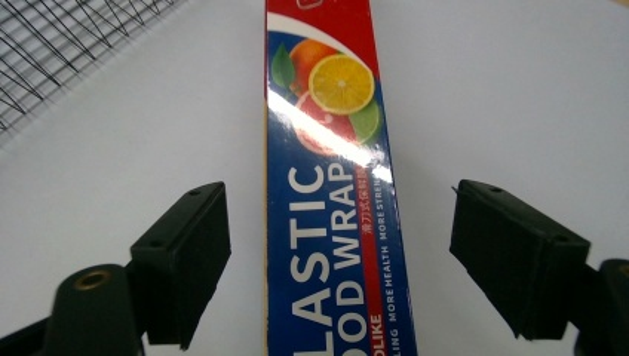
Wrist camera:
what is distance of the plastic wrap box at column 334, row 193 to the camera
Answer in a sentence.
From where the picture was taken, the plastic wrap box at column 334, row 193 is about 4.9 in away.
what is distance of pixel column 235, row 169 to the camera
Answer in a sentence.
From where the picture was taken, pixel column 235, row 169 is about 7.4 in away.
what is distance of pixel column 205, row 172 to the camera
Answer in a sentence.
From where the picture was taken, pixel column 205, row 172 is about 7.4 in away.
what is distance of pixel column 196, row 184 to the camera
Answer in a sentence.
From where the picture was taken, pixel column 196, row 184 is about 7.3 in away.
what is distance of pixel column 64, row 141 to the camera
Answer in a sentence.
From where the picture was taken, pixel column 64, row 141 is about 7.7 in away.
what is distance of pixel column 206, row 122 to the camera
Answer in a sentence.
From where the picture was taken, pixel column 206, row 122 is about 7.8 in away.
